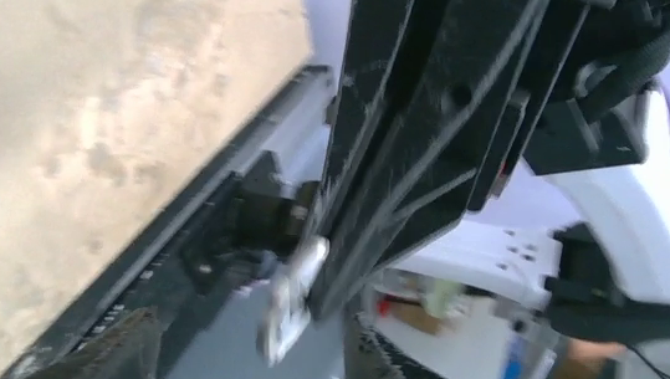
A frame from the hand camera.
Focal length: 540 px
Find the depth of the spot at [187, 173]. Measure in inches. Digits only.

21.2

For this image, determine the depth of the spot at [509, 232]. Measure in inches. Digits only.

19.7

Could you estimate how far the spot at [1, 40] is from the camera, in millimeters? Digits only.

345

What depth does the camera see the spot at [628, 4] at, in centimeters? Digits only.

22.6

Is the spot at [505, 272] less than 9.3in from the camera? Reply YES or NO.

NO

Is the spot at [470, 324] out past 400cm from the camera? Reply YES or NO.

NO

